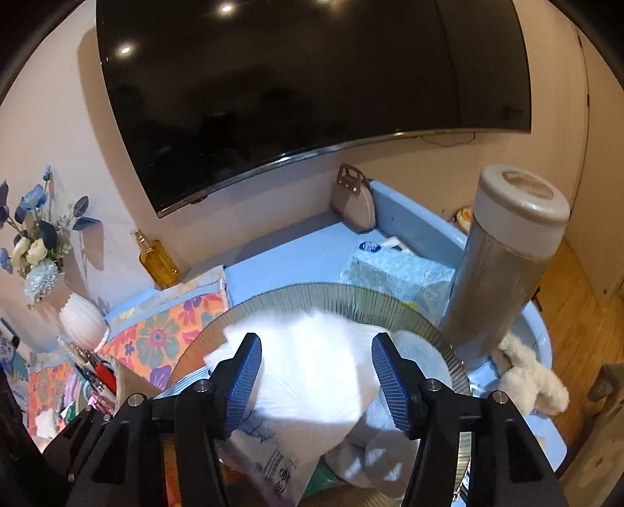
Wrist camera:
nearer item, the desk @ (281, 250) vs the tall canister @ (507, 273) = tall canister
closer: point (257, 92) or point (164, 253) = point (257, 92)
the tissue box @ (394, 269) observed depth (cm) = 25.1
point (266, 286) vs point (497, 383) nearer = point (497, 383)
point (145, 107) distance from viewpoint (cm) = 17.9
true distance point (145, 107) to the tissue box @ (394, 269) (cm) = 35.5
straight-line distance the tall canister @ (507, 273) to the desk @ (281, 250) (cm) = 36.0
